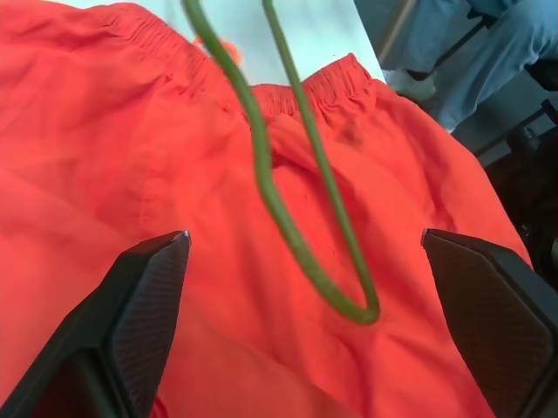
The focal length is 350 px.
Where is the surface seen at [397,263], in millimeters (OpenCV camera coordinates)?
(56, 26, 165)

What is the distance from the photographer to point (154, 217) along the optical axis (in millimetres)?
175

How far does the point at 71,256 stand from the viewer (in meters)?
0.144

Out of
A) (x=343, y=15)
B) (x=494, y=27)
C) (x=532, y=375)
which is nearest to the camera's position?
(x=532, y=375)

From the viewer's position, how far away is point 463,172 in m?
0.221

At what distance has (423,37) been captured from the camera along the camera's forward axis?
3.550ft

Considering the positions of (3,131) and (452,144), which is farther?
(452,144)

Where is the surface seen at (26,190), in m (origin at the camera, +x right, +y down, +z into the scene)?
(-0.117, -0.009, 0.156)

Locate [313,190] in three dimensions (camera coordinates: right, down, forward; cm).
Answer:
(2.0, -1.2, 20.8)

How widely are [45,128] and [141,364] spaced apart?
6.35 inches

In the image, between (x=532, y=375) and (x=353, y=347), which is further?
(x=353, y=347)

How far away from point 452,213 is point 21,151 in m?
0.242

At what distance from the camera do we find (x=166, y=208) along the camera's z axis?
0.587ft

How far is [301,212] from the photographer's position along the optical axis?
0.198 metres

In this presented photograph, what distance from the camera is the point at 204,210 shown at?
182 mm

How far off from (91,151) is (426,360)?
0.644 feet

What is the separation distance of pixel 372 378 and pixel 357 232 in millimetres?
71

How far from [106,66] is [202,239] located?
0.122 meters

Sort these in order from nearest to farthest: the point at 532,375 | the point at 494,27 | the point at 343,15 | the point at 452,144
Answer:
1. the point at 532,375
2. the point at 452,144
3. the point at 343,15
4. the point at 494,27

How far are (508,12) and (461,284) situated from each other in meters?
1.210

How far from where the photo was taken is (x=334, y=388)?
156 millimetres

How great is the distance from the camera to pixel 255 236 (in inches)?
7.12

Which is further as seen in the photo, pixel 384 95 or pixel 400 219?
pixel 384 95
